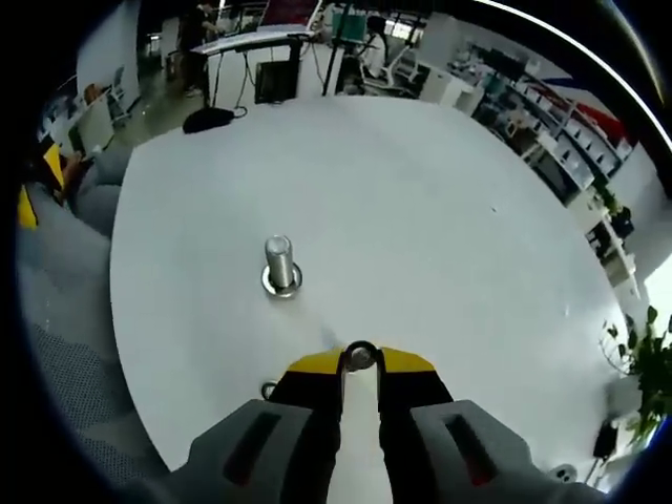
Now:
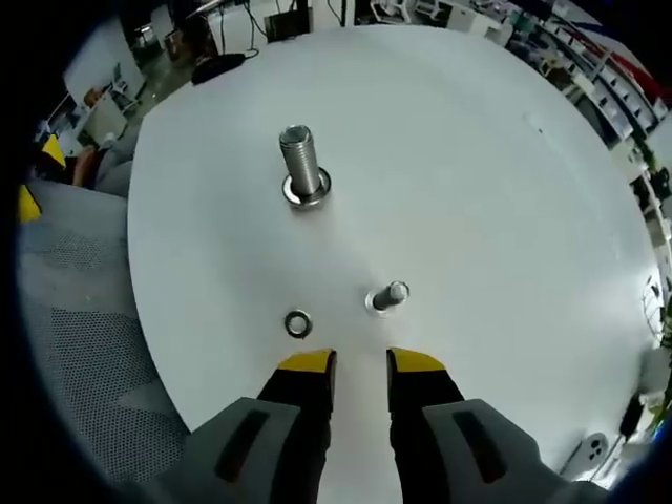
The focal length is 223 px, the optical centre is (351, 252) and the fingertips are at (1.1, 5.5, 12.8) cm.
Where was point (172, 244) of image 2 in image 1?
[155, 304]
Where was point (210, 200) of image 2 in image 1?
[192, 270]
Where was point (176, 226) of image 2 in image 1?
[159, 287]
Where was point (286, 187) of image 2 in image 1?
[264, 276]
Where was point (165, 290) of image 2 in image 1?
[147, 345]
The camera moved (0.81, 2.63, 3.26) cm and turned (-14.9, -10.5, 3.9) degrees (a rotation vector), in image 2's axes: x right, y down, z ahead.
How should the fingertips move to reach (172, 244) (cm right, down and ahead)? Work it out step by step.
In image 1: (155, 304)
Lens distortion: too large to triangulate
Estimated depth ≈ 15.8 cm
Right of the camera ≈ -16.7 cm
Down from the camera ≈ -0.8 cm
Offset = (right, down, depth) − fingertips = (-16.7, -0.8, 15.8) − (1.1, 5.5, 12.8) = (-17.8, -6.3, 3.0) cm
Would the fingertips close on that exact spot? no
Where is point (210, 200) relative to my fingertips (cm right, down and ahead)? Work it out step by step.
In image 1: (192, 270)
Lens distortion: too large to triangulate
Estimated depth ≈ 17.1 cm
Right of the camera ≈ -13.0 cm
Down from the camera ≈ -4.8 cm
Offset = (right, down, depth) − fingertips = (-13.0, -4.8, 17.1) − (1.1, 5.5, 12.8) = (-14.1, -10.3, 4.3) cm
Would the fingertips close on that exact spot? no
